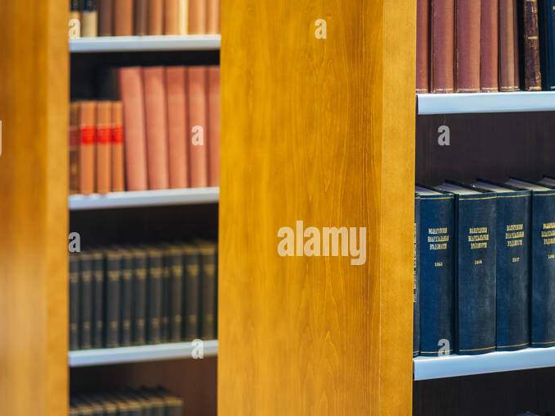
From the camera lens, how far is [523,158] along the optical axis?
2.48 metres

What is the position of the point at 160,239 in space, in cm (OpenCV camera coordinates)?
(-35, 9, 387)

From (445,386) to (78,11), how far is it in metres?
1.59

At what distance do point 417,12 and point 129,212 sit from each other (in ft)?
6.33

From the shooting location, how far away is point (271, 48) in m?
2.22

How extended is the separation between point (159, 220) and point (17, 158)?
1.53 feet

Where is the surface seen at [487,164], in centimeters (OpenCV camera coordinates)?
(40, -8, 246)

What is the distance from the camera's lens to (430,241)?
2081 mm

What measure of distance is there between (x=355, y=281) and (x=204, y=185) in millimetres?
1718

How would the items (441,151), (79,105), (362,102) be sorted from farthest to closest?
(79,105), (441,151), (362,102)

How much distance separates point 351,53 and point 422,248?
13.0 inches

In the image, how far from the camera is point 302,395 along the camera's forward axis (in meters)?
2.17

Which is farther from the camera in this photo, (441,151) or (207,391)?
(207,391)

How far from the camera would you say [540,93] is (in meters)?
2.08

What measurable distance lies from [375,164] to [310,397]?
1.43ft

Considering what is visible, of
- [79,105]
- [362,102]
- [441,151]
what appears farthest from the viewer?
[79,105]

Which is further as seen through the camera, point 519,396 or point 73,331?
point 73,331

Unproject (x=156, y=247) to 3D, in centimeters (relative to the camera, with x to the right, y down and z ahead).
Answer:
(-35, 11, 374)

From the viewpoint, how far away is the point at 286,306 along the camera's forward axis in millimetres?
2202

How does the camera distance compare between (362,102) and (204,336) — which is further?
(204,336)

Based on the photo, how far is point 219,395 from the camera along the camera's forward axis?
241cm

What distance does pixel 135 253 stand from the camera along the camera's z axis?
11.9 feet

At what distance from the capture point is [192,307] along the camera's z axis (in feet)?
12.1
